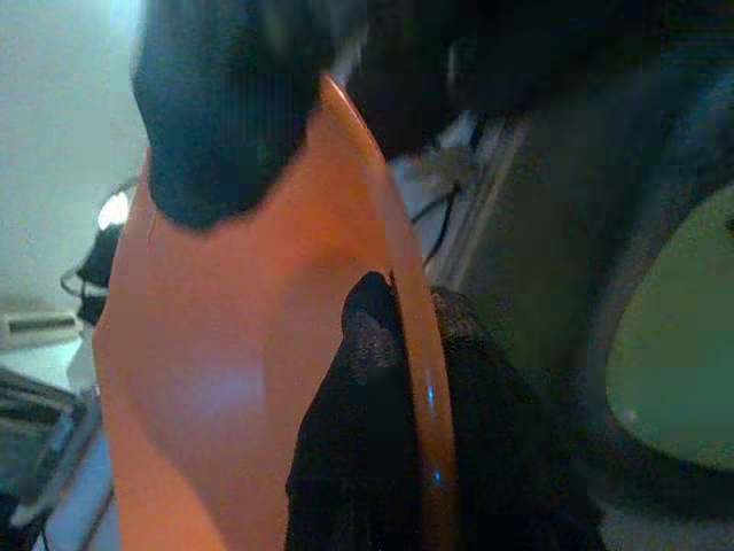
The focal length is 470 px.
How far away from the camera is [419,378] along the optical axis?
0.206ft

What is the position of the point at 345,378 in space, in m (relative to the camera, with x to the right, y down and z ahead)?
(-0.003, 0.014, 0.065)

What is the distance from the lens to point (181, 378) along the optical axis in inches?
8.02

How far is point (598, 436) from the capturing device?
14.85 inches

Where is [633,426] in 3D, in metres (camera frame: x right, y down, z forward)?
(0.214, 0.120, 0.369)

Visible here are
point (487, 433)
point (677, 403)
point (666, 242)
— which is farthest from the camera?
point (666, 242)

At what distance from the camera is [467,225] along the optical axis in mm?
468

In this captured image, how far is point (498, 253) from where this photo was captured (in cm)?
44.2

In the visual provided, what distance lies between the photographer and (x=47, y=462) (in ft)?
1.340

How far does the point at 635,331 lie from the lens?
41.3 centimetres

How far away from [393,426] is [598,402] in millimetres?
411

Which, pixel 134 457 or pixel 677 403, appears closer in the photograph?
pixel 134 457

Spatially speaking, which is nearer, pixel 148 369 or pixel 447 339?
pixel 447 339

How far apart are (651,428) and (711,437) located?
0.149 ft

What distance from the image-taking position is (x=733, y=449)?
299 mm

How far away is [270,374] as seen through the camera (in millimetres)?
189

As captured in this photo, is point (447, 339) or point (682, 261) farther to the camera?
point (682, 261)

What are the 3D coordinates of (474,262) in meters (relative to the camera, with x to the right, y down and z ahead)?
(0.100, -0.014, 0.438)

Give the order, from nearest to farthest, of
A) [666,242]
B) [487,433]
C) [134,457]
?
[487,433] < [134,457] < [666,242]

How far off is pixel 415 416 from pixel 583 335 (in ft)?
1.418

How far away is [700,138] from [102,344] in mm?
529

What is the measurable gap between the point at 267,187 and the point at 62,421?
45.0 centimetres
